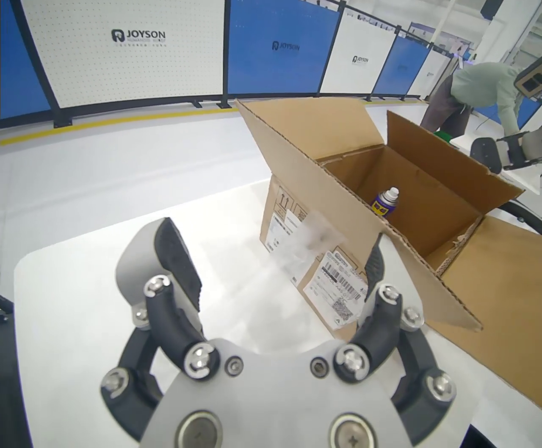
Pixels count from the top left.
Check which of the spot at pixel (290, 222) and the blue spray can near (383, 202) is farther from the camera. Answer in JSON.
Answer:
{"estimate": "blue spray can near (383, 202)"}
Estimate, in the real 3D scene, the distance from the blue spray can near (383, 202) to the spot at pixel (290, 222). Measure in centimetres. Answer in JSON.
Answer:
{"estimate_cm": 22.1}
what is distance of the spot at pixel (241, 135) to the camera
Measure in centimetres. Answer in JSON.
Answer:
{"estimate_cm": 190.4}
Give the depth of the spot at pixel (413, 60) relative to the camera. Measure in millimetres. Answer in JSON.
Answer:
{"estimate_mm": 3355}
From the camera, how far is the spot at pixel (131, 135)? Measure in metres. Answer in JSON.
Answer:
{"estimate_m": 1.590}
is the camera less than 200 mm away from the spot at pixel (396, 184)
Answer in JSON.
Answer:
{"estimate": false}
